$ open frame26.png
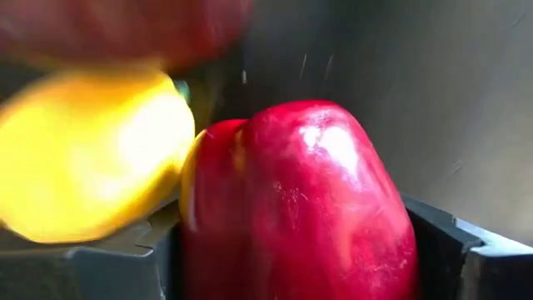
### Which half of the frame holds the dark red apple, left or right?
Left.

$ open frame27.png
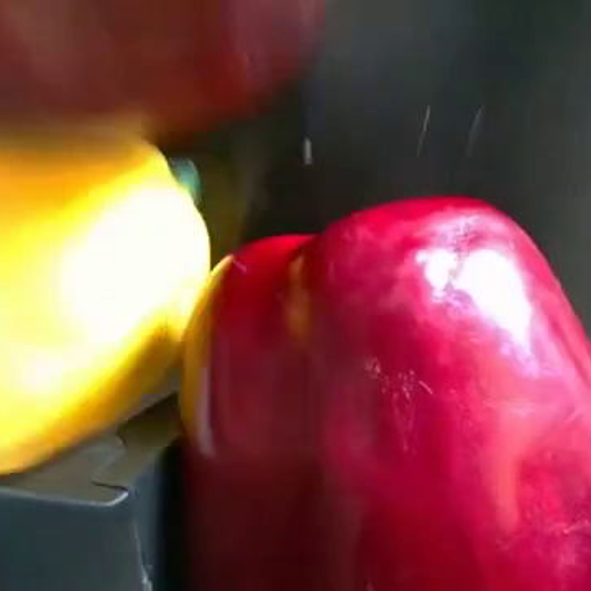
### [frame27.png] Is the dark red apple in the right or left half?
Left.

